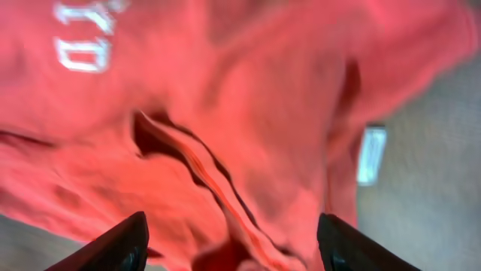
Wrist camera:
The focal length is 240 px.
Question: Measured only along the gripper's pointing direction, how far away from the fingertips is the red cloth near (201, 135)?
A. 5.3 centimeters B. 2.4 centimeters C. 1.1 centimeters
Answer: A

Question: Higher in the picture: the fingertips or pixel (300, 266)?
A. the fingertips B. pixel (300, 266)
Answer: A

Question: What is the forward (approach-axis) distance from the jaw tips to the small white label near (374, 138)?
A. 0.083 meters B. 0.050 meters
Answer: B

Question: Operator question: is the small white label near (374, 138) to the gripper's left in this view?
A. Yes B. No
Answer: B

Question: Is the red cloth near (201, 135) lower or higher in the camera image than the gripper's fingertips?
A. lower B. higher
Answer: B

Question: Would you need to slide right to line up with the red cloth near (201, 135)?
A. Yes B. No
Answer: B

